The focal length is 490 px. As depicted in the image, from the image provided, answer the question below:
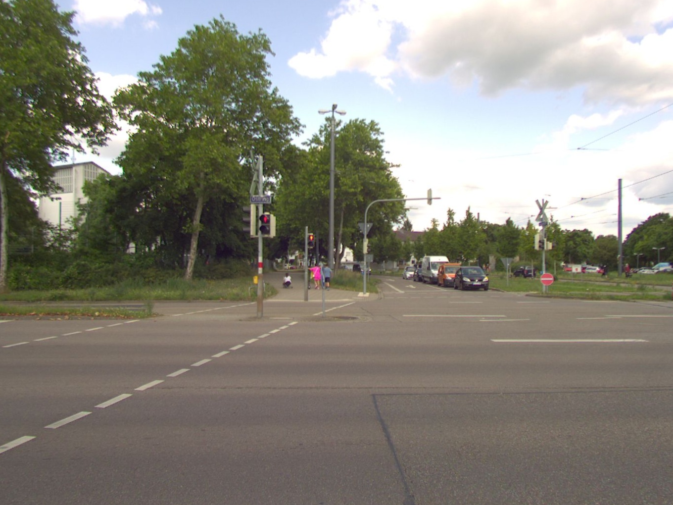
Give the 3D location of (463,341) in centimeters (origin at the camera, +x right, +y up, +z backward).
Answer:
(240, -163, -940)

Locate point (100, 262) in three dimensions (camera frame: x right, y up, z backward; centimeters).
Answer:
(-1502, -59, -3089)

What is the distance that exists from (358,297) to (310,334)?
50.9 feet

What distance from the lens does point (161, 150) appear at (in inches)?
941

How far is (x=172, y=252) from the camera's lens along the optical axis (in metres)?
32.9

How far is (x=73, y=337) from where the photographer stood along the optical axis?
9566 millimetres

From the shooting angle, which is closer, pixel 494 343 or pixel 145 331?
pixel 494 343

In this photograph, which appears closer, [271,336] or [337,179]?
[271,336]

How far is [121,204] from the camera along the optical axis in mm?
32280

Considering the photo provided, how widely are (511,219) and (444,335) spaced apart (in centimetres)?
5523

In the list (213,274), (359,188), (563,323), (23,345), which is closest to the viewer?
(23,345)

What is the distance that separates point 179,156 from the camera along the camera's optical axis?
27.1m

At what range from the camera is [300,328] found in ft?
37.3

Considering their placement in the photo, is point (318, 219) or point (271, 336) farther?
point (318, 219)

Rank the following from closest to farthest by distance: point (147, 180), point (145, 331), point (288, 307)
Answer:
1. point (145, 331)
2. point (288, 307)
3. point (147, 180)

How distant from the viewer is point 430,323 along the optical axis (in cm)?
1242

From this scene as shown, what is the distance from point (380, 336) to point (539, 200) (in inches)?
853

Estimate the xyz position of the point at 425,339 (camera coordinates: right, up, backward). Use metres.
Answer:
(1.73, -1.65, -9.64)

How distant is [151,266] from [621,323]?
2576 centimetres

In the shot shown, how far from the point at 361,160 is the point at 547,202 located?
14.2 m

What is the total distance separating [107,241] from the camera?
3294 centimetres

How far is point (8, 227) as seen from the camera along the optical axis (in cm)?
2365

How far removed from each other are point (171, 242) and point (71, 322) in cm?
2242
